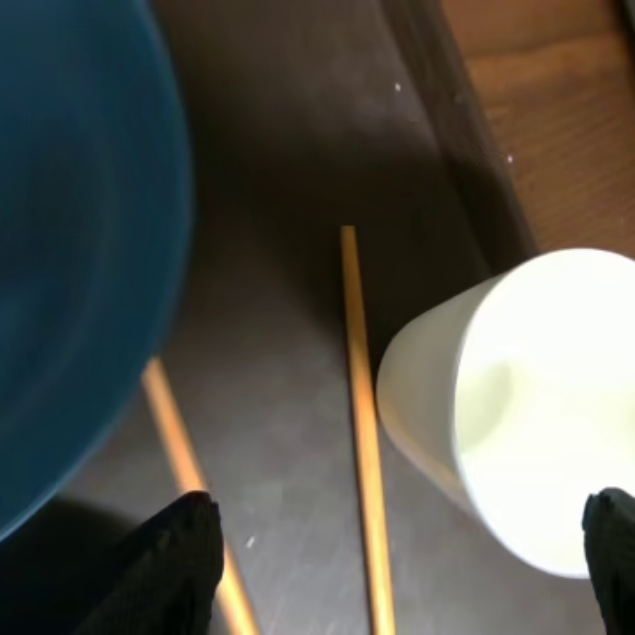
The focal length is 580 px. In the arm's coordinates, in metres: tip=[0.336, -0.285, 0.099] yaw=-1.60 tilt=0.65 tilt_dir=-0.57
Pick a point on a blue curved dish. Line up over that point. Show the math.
Blue curved dish: pixel (13, 156)
Spot straight below the gripper: (282, 443)
Gap right in the image: about -0.081 m
Gap up in the image: about 0.085 m
Image right, in the arm's axes = (cos(yaw), sin(yaw)) = (cos(-1.60), sin(-1.60)) = (-0.029, -1.000)
Image up, in the arm's axes = (-sin(yaw), cos(yaw)) = (1.000, -0.029)
Move = gap right * image right + gap up * image up = -0.081 * (-0.029, -1.000) + 0.085 * (1.000, -0.029) = (0.087, 0.079) m
Goal = tip + move = (0.336, -0.285) + (0.087, 0.079) = (0.423, -0.206) m
Distance to move = sqrt(0.087^2 + 0.079^2) = 0.118 m
Lined up before moving (within 0.02 m)? 0.118 >= 0.02, so no
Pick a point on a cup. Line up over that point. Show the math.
Cup: pixel (545, 387)
Spot straight below the gripper: (282, 443)
Gap right in the image: about 0.079 m
Gap up in the image: about 0.020 m
Image right, in the arm's axes = (cos(yaw), sin(yaw)) = (cos(-1.60), sin(-1.60)) = (-0.029, -1.000)
Image up, in the arm's axes = (-sin(yaw), cos(yaw)) = (1.000, -0.029)
Move = gap right * image right + gap up * image up = 0.079 * (-0.029, -1.000) + 0.020 * (1.000, -0.029) = (0.018, -0.080) m
Goal = tip + move = (0.336, -0.285) + (0.018, -0.080) = (0.354, -0.365) m
Distance to move = sqrt(0.018^2 + (-0.080)^2) = 0.082 m
Lined up before moving (within 0.02 m)? 0.082 >= 0.02, so no
